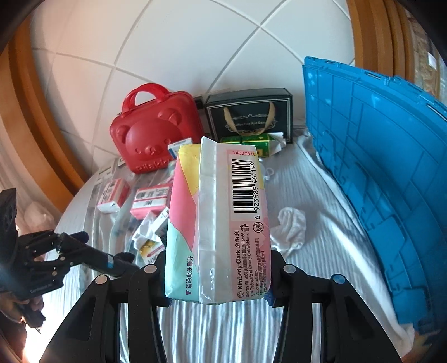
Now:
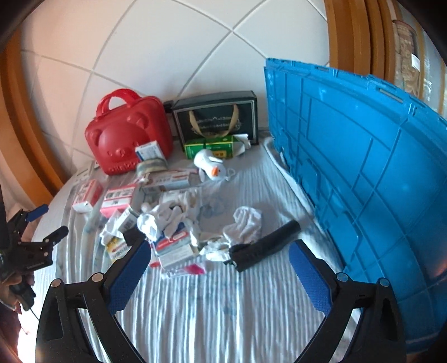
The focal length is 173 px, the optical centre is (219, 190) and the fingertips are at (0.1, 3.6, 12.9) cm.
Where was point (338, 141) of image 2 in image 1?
[391, 149]
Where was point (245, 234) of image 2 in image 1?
[292, 236]
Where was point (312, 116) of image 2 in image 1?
[363, 121]
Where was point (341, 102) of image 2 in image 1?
[395, 113]
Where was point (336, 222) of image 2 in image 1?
[382, 225]
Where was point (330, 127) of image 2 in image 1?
[382, 134]
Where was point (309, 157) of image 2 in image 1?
[357, 161]
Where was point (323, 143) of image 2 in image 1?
[375, 149]
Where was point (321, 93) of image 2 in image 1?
[374, 100]
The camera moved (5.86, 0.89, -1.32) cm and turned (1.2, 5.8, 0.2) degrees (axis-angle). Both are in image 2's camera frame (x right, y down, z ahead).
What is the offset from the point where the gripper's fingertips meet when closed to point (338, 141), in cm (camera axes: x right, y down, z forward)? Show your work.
Match in image 1: (391, 149)
Lens distortion: too large to triangulate
Estimated depth ~ 16.5 cm
Right of the camera ~ 14.2 cm
Down from the camera ~ -5.8 cm
Offset = (right, down, depth) - fingertips = (14.2, -5.8, 16.5) - (0.1, 3.6, 12.9) = (14.1, -9.4, 3.6) cm
Between the fingers? no
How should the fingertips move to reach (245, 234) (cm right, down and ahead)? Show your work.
Match in image 1: (292, 236)
Lens distortion: too large to triangulate
Estimated depth ~ 32.5 cm
Right of the camera ~ 4.9 cm
Down from the camera ~ 8.6 cm
Offset = (right, down, depth) - fingertips = (4.9, 8.6, 32.5) - (0.1, 3.6, 12.9) = (4.8, 5.0, 19.6) cm
Between the fingers? no
